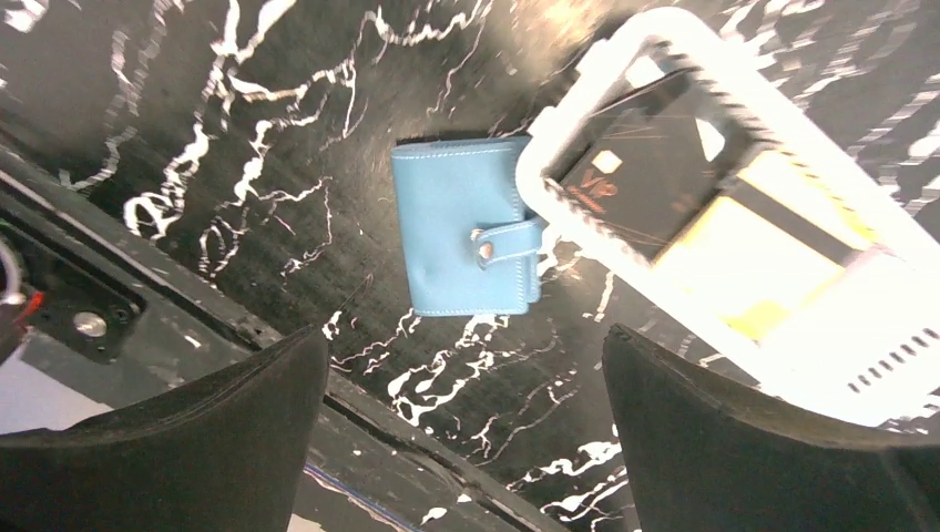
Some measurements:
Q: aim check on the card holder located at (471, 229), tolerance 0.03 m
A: Nope.
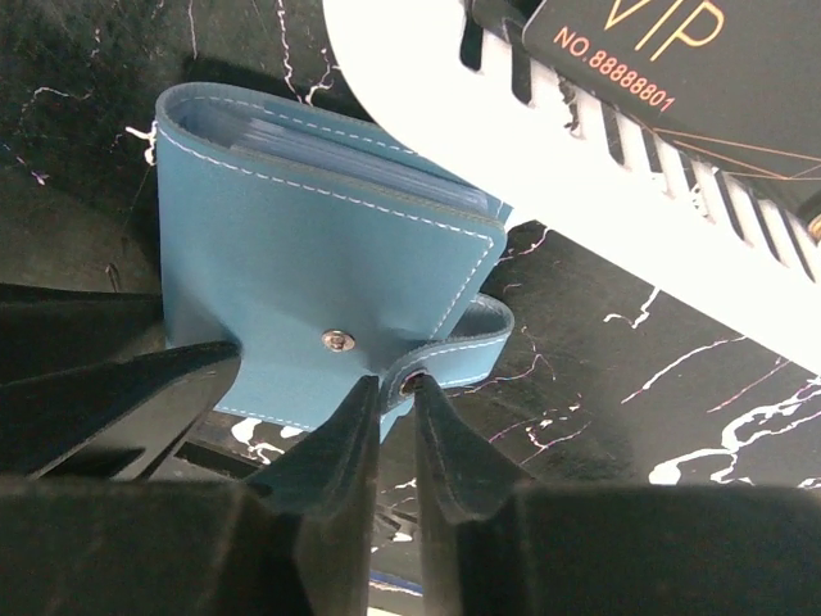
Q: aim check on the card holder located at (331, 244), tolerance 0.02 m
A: Nope.
